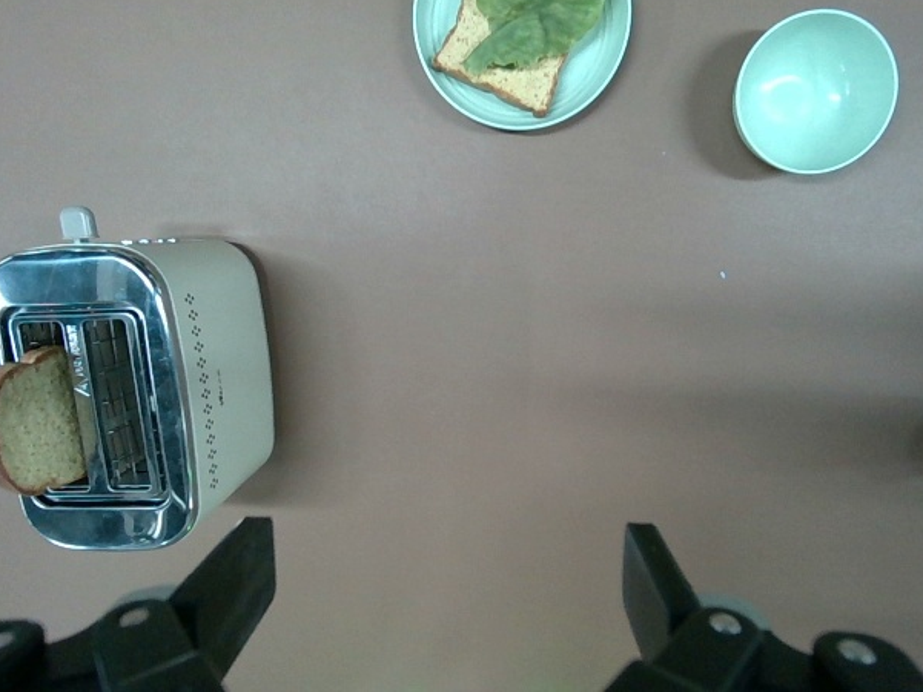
Determine how far the end effector tips are from the toaster at pixel (155, 319). Answer in a sentence.
Answer:
Right now, the toaster at pixel (155, 319) is 14.8 in from the gripper tips.
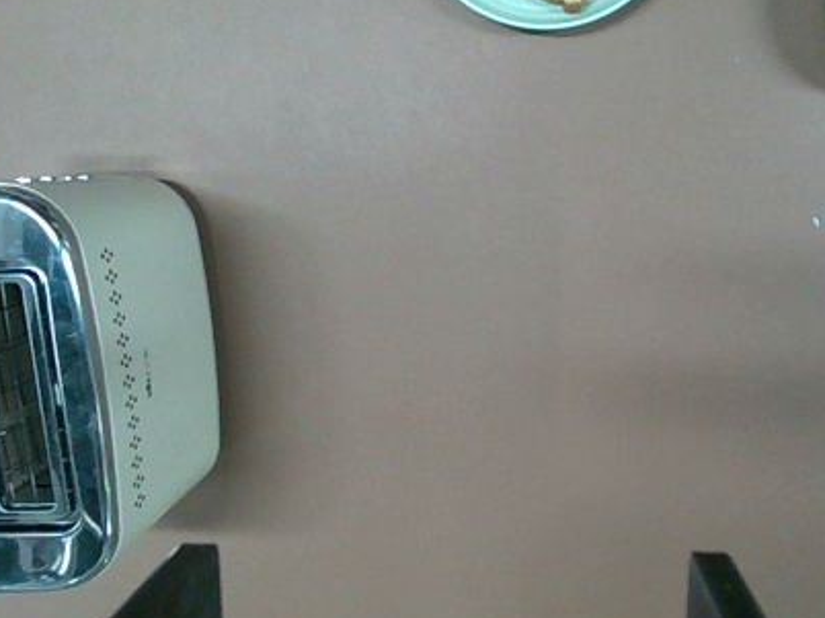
Determine how far the end effector tips are from the toaster at pixel (62, 284). Answer in a sentence.
Answer:
Right now, the toaster at pixel (62, 284) is 14.8 in from the gripper tips.
